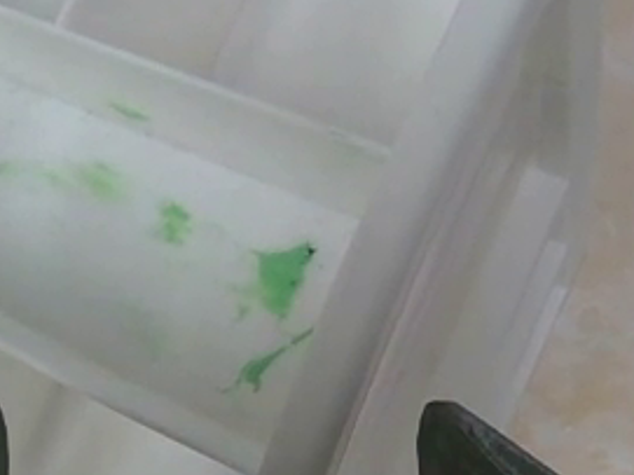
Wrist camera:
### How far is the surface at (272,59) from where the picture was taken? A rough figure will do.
I'd say 21 cm.

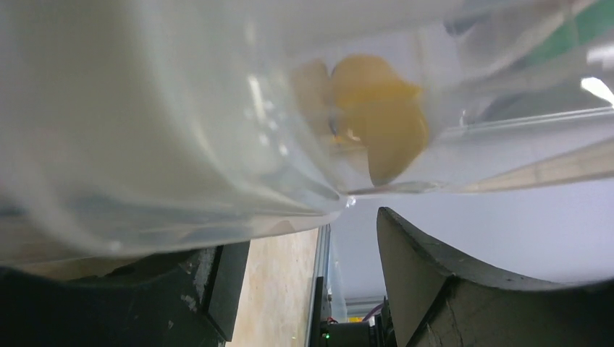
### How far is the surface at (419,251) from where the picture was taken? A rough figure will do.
I'd say 9 cm.

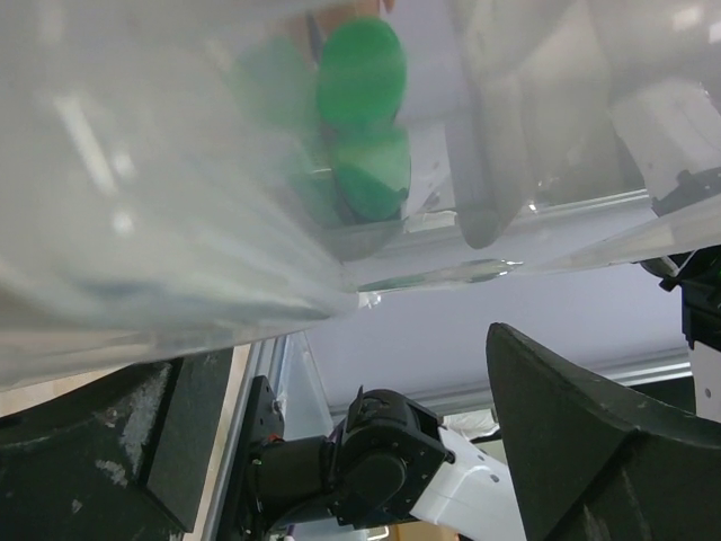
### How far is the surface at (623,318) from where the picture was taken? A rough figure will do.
I'd say 71 cm.

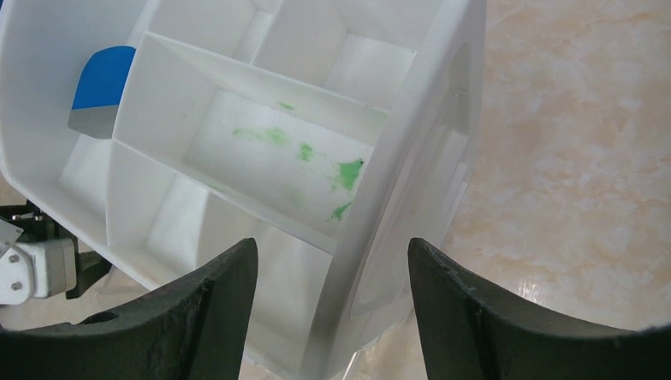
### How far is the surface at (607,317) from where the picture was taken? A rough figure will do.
I'd say 30 cm.

